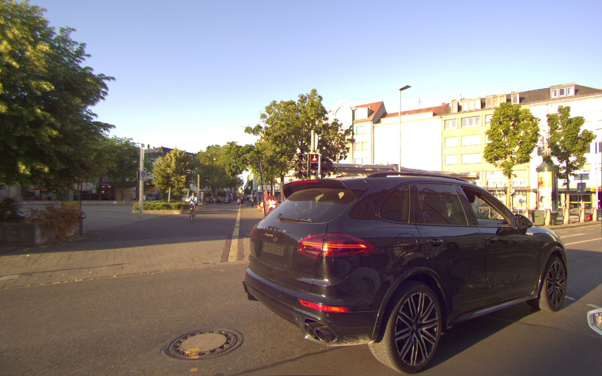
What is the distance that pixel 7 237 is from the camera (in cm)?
908

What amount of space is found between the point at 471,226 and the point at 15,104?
1138 cm

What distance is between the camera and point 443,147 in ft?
188

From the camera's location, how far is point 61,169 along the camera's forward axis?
34.4ft

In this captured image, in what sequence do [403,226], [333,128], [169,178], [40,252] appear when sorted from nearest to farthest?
[403,226], [40,252], [333,128], [169,178]

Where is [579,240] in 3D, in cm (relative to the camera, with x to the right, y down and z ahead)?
(1043, 181, 1164)

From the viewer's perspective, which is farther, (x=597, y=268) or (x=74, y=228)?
(x=74, y=228)

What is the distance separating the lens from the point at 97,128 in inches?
414

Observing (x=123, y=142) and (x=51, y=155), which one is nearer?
(x=51, y=155)

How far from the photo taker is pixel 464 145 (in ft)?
182

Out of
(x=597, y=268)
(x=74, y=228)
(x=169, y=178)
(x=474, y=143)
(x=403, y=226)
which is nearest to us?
(x=403, y=226)

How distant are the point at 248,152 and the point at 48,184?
2061 centimetres

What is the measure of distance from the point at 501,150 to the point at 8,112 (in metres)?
22.5

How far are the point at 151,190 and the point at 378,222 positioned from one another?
234 feet

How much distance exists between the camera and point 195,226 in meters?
17.5

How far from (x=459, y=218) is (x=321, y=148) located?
56.1 feet

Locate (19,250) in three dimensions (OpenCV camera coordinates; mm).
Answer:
(-7852, 1602, 8556)

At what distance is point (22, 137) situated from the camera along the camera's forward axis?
29.6 ft

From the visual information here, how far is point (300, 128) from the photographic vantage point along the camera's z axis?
58.7 feet

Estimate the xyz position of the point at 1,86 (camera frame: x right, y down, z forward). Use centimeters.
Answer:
(-850, -280, 869)

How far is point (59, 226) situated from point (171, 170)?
68.0ft

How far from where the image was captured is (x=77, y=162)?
10905 millimetres

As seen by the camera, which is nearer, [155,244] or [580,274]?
[580,274]
